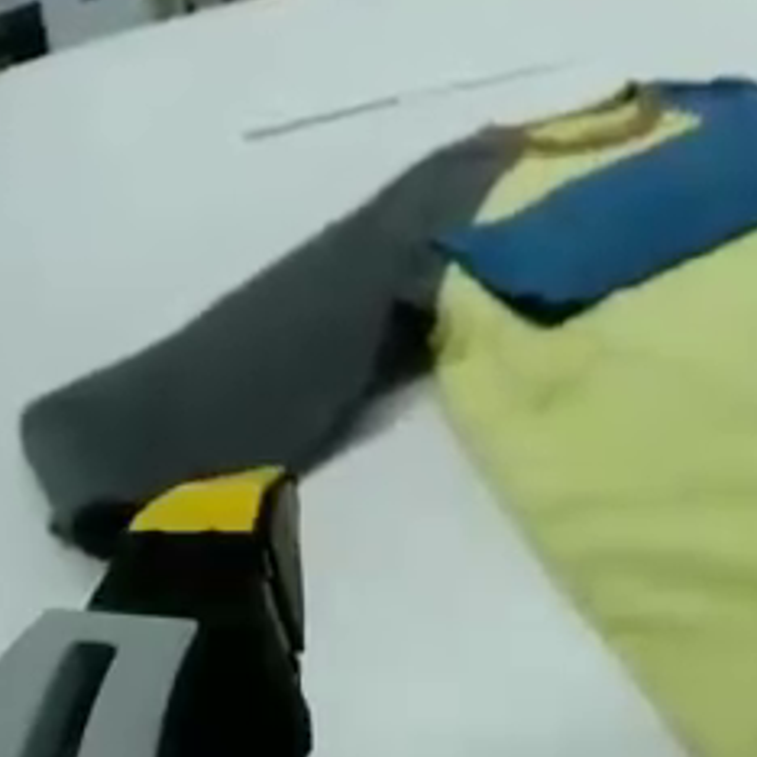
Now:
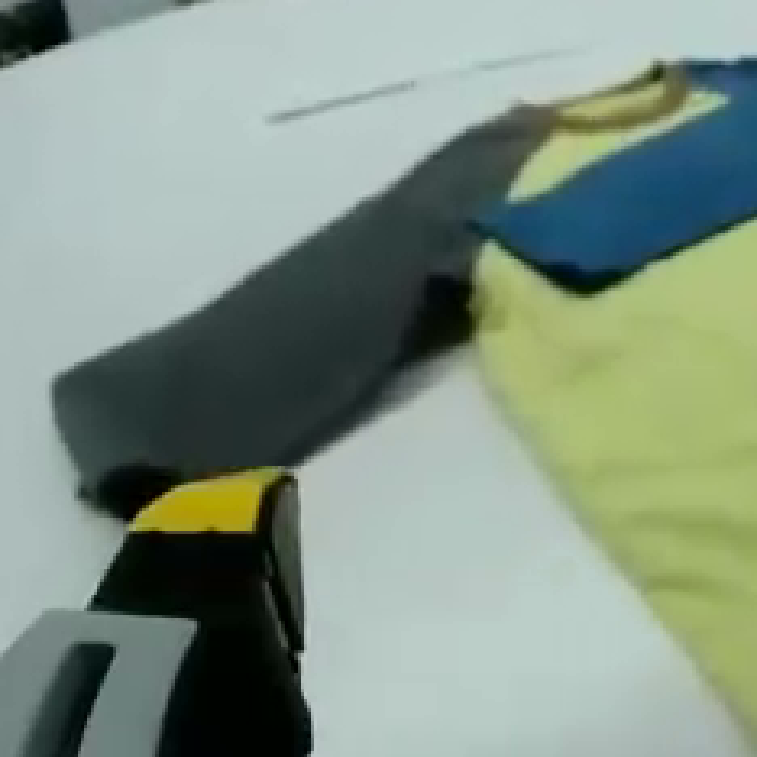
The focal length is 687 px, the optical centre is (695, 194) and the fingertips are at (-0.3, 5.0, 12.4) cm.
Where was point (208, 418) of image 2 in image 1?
[178, 450]
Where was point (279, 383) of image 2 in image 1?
[249, 413]
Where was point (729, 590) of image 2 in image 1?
[697, 631]
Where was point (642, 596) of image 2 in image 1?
[603, 639]
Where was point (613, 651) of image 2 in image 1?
[573, 695]
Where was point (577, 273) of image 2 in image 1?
[541, 303]
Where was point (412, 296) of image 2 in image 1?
[380, 322]
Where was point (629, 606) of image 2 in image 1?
[590, 649]
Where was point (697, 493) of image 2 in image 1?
[664, 531]
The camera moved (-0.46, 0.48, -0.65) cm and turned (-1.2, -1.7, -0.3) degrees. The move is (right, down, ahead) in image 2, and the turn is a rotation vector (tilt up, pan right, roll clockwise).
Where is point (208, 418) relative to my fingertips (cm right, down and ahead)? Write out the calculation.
In image 1: (178, 450)
Lens distortion: too large to triangulate
Depth ≈ 21.5 cm
Right of the camera ≈ -19.7 cm
Down from the camera ≈ 9.1 cm
Offset = (right, down, depth) - fingertips = (-19.7, 9.1, 21.5) - (-0.3, 5.0, 12.4) = (-19.4, 4.1, 9.1) cm
If I closed now, would that point be between the fingertips? no
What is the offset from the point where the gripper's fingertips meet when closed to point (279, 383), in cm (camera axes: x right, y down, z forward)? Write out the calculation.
In image 1: (249, 413)
Lens distortion: too large to triangulate
Depth ≈ 23.9 cm
Right of the camera ≈ -17.2 cm
Down from the camera ≈ 7.8 cm
Offset = (right, down, depth) - fingertips = (-17.2, 7.8, 23.9) - (-0.3, 5.0, 12.4) = (-16.9, 2.8, 11.5) cm
If I closed now, would that point be between the fingertips? no
